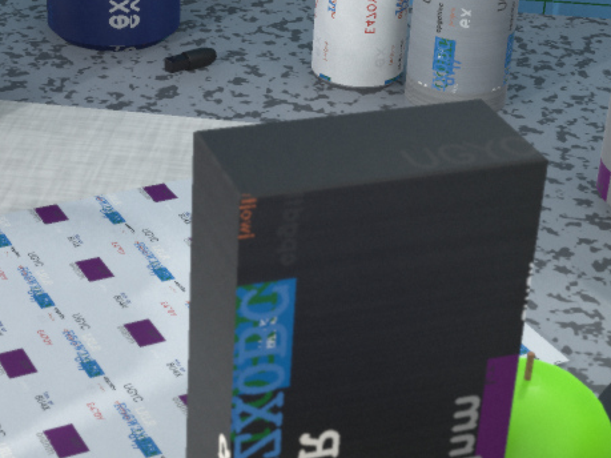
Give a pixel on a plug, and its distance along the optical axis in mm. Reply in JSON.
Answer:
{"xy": [191, 60], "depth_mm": 888}

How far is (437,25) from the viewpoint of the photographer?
2.745 ft

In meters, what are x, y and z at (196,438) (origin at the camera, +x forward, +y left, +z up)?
(0.465, 0.033, -0.063)

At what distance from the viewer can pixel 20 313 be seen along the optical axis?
0.657 m

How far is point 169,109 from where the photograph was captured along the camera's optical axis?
0.847 meters

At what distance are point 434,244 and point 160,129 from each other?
417 millimetres

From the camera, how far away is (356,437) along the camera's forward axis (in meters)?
0.446

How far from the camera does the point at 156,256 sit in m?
0.705

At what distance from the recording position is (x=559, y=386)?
1.722ft

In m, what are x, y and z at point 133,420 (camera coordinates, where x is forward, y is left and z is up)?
(0.596, 0.066, -0.074)

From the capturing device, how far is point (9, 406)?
598 millimetres

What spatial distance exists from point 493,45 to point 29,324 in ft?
1.054

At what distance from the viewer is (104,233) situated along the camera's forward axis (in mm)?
720
